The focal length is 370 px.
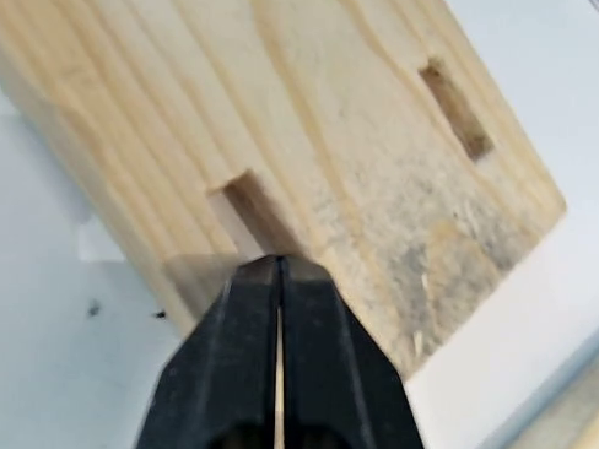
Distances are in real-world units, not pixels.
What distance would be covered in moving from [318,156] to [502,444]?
0.14 metres

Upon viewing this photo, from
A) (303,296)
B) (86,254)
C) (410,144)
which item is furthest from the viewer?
(410,144)

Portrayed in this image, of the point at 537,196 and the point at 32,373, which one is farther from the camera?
the point at 537,196

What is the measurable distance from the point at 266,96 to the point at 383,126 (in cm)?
3.9

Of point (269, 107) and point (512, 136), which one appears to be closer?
point (269, 107)

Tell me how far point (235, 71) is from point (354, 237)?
58 mm

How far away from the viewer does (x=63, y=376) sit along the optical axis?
0.09m

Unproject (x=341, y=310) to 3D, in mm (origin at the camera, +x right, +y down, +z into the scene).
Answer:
(8, 16, 70)

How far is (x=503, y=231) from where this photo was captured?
0.14m

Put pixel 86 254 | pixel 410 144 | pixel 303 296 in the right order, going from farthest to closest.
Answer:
pixel 410 144 > pixel 86 254 > pixel 303 296

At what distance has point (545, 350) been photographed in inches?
6.55

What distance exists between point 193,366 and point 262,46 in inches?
3.67

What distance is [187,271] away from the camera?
0.09 m

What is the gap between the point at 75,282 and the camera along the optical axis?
96 millimetres

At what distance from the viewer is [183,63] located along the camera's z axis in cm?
10.2

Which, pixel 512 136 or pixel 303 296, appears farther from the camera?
pixel 512 136

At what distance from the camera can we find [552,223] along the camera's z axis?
0.481 feet

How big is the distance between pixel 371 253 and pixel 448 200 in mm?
36

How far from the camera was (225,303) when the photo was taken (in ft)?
0.24

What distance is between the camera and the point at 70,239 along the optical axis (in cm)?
9.7

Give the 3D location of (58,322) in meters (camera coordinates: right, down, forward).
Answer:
(-0.065, 0.026, 0.094)

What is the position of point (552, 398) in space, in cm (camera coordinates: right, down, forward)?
(11.0, 7.6, 16.6)

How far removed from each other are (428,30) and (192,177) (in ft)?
0.34
